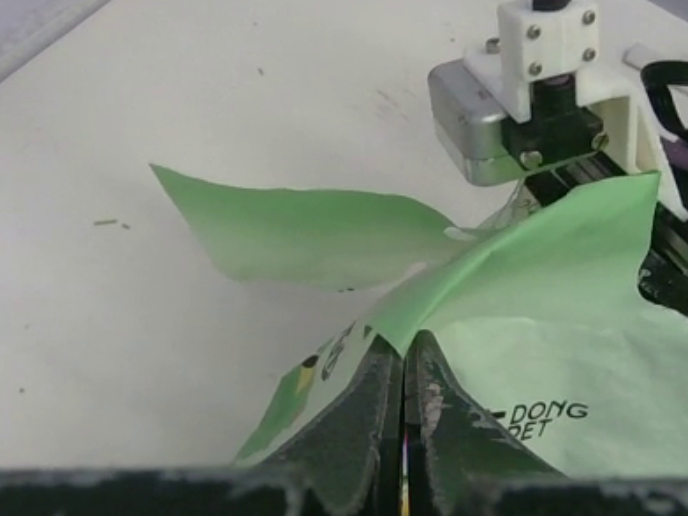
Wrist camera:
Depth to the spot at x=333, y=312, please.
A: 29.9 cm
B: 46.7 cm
B
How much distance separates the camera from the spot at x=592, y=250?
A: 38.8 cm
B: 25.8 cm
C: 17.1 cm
C
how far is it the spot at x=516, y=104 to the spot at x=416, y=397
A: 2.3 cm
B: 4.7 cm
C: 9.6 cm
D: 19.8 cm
C
